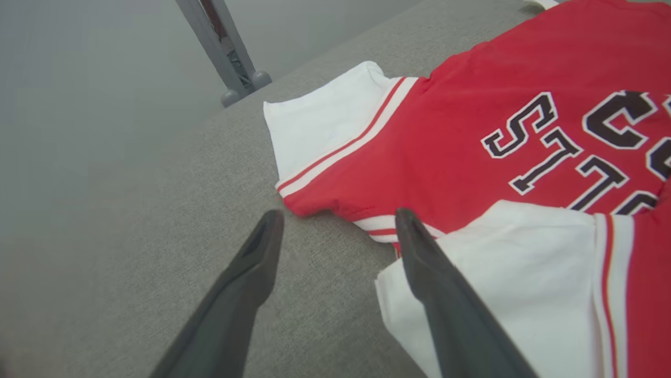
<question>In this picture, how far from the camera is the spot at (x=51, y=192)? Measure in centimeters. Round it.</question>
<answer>50 cm, roughly.</answer>
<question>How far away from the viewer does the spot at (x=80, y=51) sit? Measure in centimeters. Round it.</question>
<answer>41 cm or so.</answer>
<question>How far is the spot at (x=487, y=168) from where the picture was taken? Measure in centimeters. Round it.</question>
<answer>That's 19 cm.</answer>
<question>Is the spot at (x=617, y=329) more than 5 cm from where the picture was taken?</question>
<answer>yes</answer>
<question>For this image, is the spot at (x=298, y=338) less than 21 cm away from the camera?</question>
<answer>yes</answer>
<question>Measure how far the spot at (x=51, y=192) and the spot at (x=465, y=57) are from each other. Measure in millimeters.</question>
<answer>About 694 mm apart.</answer>
